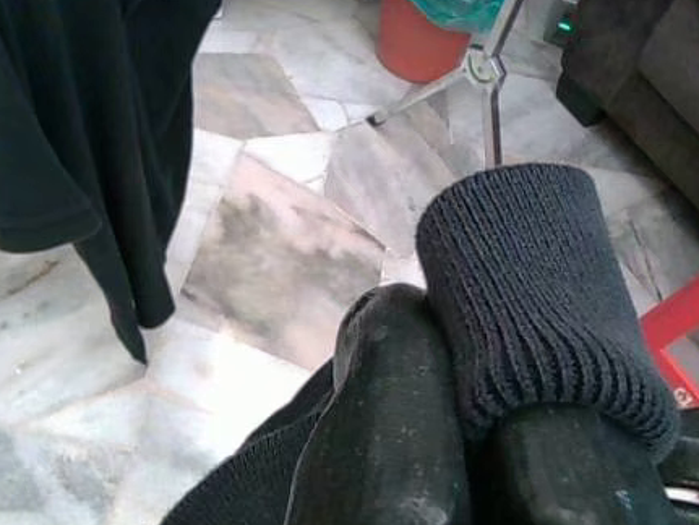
pixel x=419, y=141 or pixel x=667, y=332 nearer to camera -> Pixel x=667, y=332
From the camera, how far is pixel x=506, y=264? No need to be exact. -> 0.07 meters
What's the distance from my viewpoint to pixel x=205, y=263? No need to be exact. -> 1.11 meters
Looking at this photo, is pixel x=401, y=120 or pixel x=161, y=339 farther from where the picture was taken? -> Pixel x=401, y=120
